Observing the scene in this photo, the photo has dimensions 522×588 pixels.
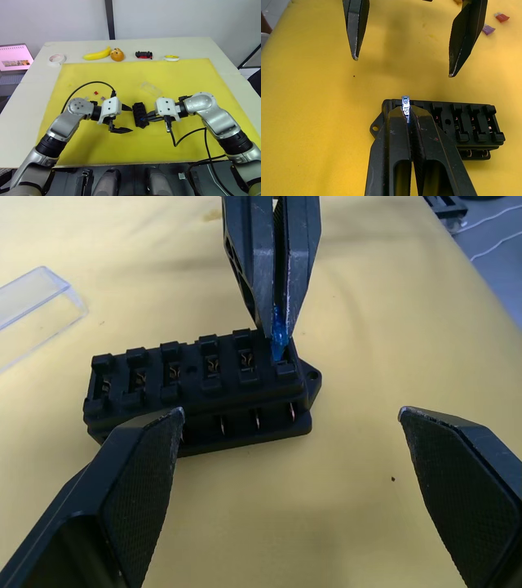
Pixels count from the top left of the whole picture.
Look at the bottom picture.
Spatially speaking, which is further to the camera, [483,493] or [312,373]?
[312,373]

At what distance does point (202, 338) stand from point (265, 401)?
0.039 metres

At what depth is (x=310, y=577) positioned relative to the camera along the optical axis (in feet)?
0.354

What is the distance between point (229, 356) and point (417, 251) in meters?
0.160

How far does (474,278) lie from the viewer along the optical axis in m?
0.191

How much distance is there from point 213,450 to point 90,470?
0.078 m

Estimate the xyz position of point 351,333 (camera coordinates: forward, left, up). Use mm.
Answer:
(171, -49, 31)

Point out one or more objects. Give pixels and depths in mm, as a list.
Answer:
- fuse box [200, 387]: 127 mm

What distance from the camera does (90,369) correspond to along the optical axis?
6.91 inches

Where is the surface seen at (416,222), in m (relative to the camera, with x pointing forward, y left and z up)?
(0.232, -0.115, 0.124)

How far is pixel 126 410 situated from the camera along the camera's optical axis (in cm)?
12.6

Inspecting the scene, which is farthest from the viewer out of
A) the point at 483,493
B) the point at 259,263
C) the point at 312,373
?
the point at 312,373

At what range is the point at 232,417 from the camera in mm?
132

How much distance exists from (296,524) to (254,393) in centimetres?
5.1

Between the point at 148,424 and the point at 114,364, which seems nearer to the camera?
the point at 148,424

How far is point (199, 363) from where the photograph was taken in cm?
13.5

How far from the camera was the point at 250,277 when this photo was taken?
0.359ft

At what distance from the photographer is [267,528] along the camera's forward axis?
12.0 centimetres
